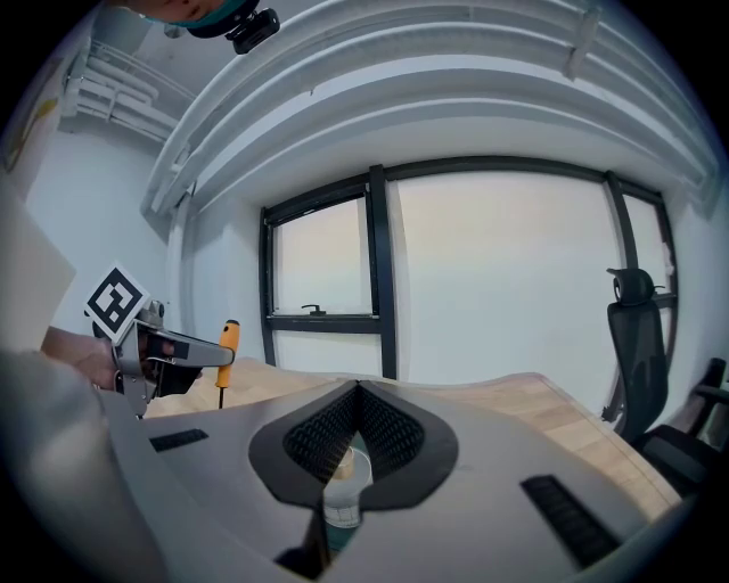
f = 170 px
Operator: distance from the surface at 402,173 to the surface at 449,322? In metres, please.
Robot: Straight line: 0.825 m.
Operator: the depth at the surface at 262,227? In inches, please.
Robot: About 42.3 in.
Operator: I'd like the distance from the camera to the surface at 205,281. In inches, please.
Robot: Looks like 39.6 in.
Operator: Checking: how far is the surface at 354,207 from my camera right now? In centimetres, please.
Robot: The camera is 93.7 cm from the surface at 354,207.
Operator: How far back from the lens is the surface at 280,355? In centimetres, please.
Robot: Roughly 112.3 cm.
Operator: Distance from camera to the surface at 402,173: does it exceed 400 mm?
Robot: Yes.
